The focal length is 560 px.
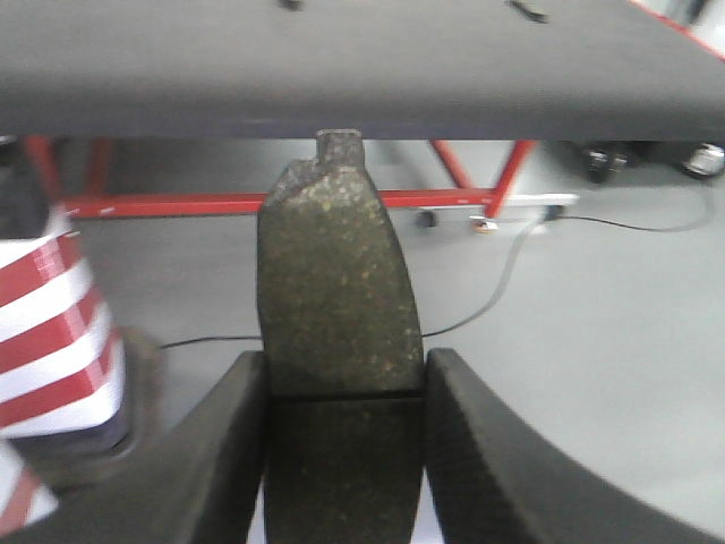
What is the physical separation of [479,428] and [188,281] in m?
1.539

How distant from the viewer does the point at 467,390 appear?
10.0 cm

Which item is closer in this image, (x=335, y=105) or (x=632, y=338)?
(x=335, y=105)

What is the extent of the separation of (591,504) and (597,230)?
7.101ft

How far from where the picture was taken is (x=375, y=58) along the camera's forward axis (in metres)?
0.802

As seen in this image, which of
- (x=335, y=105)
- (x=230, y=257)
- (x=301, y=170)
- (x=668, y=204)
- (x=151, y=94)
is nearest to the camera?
(x=301, y=170)

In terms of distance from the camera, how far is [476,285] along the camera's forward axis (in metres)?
1.728

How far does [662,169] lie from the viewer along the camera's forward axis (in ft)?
8.016

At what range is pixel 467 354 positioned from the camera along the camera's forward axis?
1.519 m

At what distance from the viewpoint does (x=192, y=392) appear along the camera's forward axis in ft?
4.264

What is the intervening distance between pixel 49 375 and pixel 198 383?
0.387 m

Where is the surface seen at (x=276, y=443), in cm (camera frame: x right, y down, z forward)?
(-1.5, 4.1, 11.7)

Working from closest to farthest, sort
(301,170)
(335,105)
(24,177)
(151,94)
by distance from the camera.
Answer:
(301,170) → (151,94) → (335,105) → (24,177)

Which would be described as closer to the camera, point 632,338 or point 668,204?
point 632,338

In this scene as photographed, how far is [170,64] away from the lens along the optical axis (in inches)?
28.09

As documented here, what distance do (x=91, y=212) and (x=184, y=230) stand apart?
266 mm

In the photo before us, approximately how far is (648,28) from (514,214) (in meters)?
1.030

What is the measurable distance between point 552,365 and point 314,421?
155.8 cm

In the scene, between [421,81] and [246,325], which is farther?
[246,325]

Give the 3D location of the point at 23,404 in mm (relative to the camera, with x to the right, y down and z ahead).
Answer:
(-579, 280, 1008)

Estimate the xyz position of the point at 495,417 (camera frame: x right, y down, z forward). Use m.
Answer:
(0.024, 0.028, 0.091)

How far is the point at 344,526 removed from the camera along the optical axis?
0.119m

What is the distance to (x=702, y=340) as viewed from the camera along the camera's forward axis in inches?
66.99
